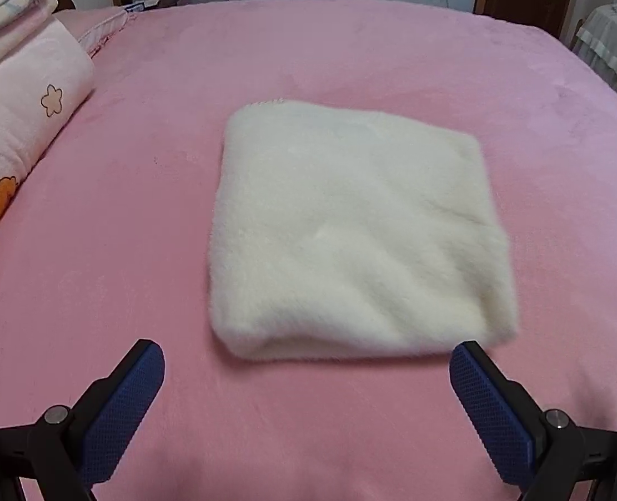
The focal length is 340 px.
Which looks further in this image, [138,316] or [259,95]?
[259,95]

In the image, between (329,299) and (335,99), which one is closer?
(329,299)

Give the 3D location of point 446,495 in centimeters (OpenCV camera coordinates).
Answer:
(10.3, 18.0, 18.8)

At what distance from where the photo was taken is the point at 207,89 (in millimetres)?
542

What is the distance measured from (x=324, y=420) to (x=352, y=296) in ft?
0.312

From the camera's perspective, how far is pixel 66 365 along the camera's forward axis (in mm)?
243

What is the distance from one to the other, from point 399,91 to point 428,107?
0.216ft

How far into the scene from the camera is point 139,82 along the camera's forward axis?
0.586 meters

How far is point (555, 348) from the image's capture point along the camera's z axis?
25.2 cm

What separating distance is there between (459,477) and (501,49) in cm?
104.8

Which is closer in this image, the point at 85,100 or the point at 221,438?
the point at 221,438

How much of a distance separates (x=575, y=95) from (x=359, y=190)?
80.1 cm

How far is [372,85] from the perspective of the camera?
0.540 meters

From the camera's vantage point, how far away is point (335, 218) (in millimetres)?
262

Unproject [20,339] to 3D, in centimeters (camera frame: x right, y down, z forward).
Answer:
(-29.8, 9.4, 25.0)

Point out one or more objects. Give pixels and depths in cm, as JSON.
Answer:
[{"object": "pink bed", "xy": [553, 103], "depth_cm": 56.4}, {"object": "folded white garment", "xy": [355, 231], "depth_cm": 25.6}]

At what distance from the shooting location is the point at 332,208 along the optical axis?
0.879 ft

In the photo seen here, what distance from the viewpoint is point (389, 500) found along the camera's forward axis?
0.191 metres
